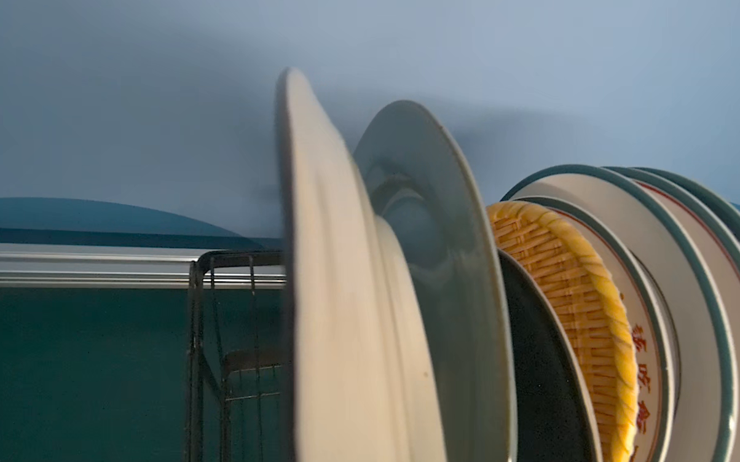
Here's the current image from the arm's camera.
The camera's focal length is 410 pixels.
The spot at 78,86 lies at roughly 0.331 m from the camera.
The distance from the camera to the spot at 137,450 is 0.417 m.
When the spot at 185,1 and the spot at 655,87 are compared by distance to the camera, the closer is the spot at 185,1.
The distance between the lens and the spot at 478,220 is 0.117 m.
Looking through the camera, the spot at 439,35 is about 0.317 m away.
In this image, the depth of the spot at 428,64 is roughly 0.335 m.
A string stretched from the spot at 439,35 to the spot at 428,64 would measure 0.023 m.
